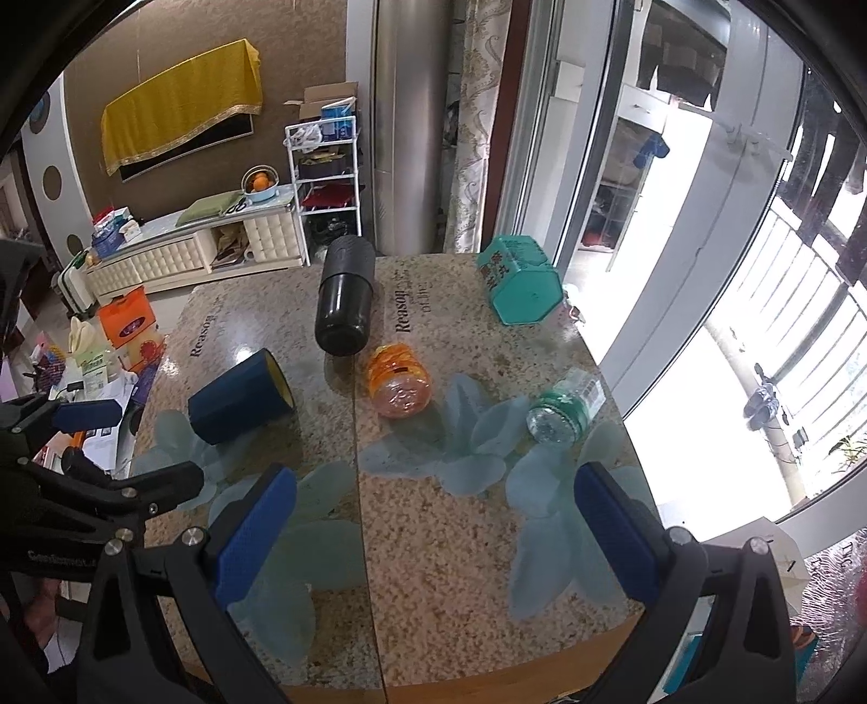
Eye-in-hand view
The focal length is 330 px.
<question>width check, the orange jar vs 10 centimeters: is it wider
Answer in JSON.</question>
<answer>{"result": false}</answer>
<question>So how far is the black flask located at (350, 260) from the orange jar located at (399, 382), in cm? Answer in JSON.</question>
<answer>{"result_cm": 20.5}</answer>
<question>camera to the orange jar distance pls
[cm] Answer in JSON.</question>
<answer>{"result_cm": 32.5}</answer>
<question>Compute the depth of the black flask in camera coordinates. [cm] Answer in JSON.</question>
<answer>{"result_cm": 42.4}</answer>
